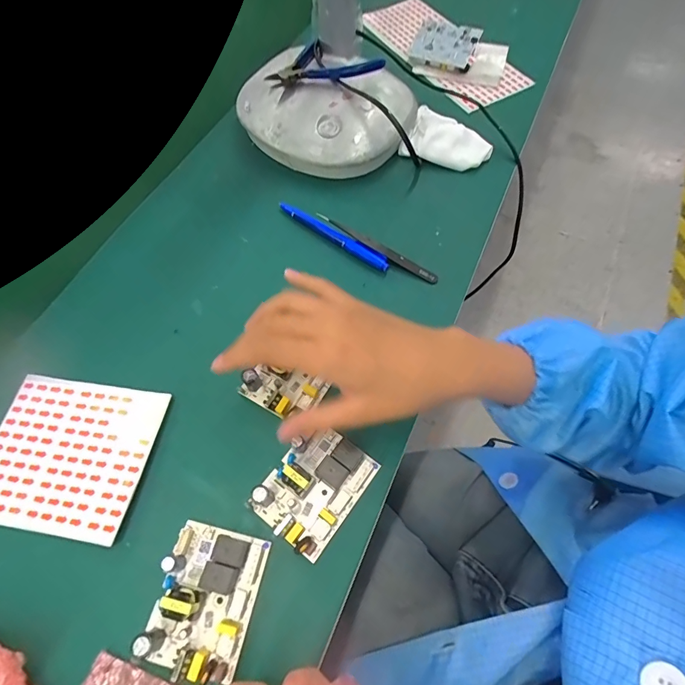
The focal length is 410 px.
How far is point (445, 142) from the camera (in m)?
0.431
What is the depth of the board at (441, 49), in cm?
51.7
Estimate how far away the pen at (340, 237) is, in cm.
40.0
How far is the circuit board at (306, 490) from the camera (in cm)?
28.9
